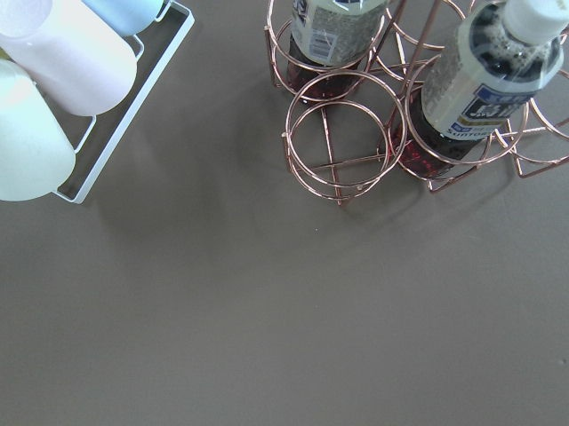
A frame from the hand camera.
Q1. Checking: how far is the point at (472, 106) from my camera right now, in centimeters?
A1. 25.1 centimeters

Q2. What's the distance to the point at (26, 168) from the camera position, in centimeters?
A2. 30.1 centimeters

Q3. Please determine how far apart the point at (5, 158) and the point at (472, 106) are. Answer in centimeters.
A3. 31.2 centimeters

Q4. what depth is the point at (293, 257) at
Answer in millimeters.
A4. 403 millimeters

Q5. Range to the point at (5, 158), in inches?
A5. 11.3 inches

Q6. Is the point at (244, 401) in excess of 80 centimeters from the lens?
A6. no

